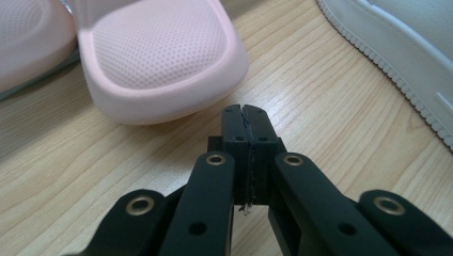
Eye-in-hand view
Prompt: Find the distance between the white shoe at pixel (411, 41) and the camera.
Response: 14.6 centimetres

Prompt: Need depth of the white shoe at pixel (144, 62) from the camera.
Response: 10.5 centimetres

